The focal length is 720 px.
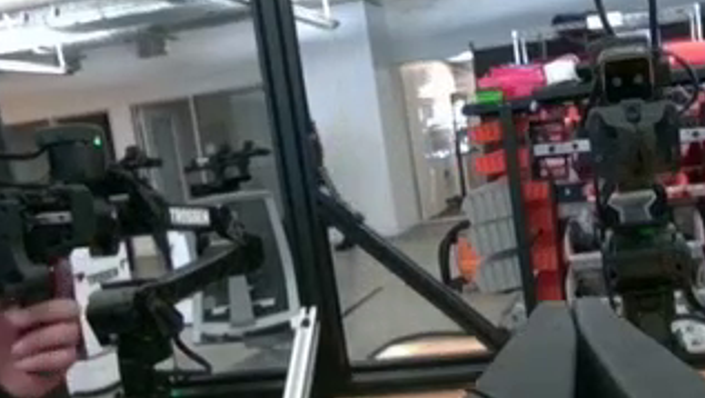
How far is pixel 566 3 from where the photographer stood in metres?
4.789

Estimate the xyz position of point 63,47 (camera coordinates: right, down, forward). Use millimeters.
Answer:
(-2020, -1084, 5655)

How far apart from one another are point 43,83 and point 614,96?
5623mm

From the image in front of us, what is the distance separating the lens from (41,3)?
5.265m

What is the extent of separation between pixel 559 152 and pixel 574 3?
14.932 feet

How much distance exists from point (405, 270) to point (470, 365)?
13.0 cm

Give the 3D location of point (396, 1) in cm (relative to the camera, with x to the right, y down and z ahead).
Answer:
(33.7, -142.2, 521.3)

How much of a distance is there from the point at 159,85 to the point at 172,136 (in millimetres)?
399

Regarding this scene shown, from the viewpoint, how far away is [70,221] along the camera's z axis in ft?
2.096

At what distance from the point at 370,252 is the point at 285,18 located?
26.8 centimetres

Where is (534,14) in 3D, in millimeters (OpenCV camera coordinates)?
(1268, -1286, 4864)

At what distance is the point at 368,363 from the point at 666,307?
0.354 m

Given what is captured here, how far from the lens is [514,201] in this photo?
2.560 metres

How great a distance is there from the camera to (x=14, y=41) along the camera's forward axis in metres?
5.445

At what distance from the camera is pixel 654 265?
68.0cm

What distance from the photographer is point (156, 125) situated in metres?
5.409

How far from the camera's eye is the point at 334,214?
2.626 ft

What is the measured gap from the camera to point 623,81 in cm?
59.4
